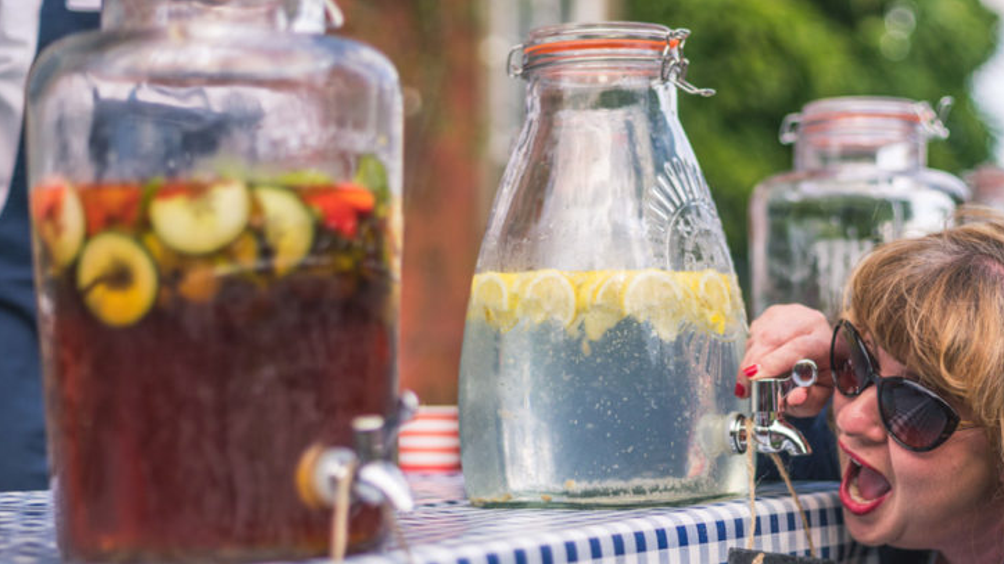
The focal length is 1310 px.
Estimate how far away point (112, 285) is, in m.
0.84
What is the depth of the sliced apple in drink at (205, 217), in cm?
83.6
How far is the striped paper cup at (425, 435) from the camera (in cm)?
170.1
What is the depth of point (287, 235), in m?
0.86
